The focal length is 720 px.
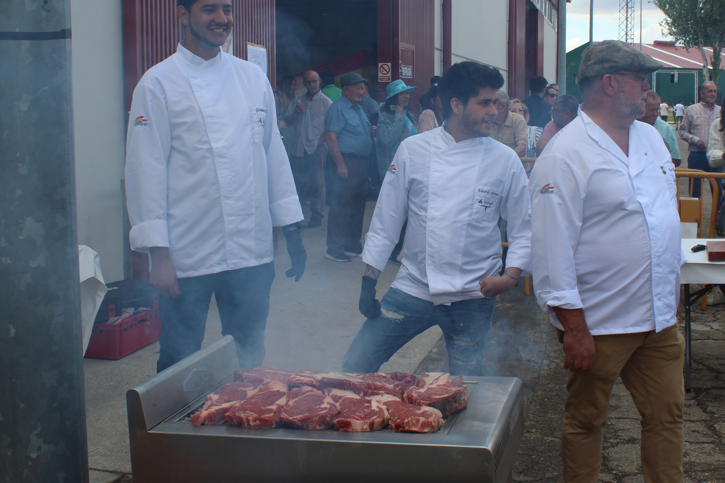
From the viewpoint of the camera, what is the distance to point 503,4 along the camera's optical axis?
21673 millimetres

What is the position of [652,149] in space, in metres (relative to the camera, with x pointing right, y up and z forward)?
(1.10, 0.35, 2.69)

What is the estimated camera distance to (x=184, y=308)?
3.08 m

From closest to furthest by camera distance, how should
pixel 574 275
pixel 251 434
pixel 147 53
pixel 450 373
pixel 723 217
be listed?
1. pixel 251 434
2. pixel 574 275
3. pixel 450 373
4. pixel 147 53
5. pixel 723 217

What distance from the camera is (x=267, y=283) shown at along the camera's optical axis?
3255mm

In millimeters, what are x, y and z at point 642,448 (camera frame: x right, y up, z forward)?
(1080, -799, 2770)

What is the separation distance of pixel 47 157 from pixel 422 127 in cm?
697

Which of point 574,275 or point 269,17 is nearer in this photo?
point 574,275

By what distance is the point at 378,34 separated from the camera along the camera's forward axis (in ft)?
37.8

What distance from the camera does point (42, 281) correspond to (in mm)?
1956

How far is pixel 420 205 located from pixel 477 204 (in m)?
0.25

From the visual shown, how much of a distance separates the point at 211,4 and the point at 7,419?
1.73 meters

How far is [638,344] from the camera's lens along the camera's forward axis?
2.63 meters

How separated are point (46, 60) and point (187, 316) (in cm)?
144

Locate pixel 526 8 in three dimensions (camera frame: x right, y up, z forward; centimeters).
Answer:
(620, 884, 2692)

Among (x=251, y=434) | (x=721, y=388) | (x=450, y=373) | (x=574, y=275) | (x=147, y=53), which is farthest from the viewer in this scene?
(x=147, y=53)

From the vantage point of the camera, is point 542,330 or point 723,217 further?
point 723,217

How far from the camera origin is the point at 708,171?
26.3 feet

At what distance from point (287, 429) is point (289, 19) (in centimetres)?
2029

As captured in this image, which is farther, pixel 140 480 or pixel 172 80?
pixel 172 80

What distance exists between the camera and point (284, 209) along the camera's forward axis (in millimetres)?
3239

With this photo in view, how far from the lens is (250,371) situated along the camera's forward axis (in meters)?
2.70

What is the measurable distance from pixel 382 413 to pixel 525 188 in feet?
4.35
